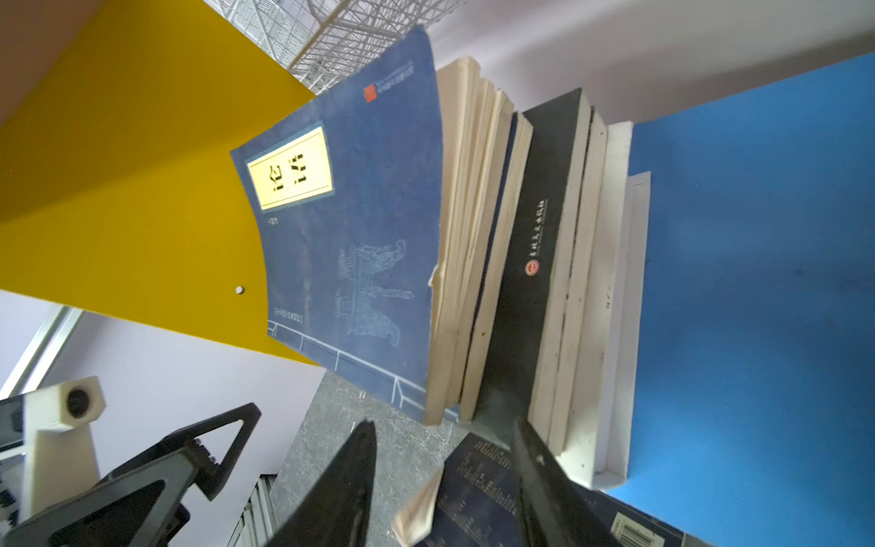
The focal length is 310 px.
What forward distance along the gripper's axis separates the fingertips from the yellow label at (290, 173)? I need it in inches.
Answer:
~4.9 inches
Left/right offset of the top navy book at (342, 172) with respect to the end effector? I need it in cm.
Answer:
Left 4.6 centimeters
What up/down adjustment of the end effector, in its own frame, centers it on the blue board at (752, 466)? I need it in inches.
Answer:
Down 1.0 inches
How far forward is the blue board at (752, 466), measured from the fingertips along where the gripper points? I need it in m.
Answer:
~0.006 meters
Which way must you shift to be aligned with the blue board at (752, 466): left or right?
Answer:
Right
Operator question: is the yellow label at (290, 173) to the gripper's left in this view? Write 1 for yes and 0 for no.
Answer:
1
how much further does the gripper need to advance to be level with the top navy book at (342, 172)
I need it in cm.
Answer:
~9.0 centimeters
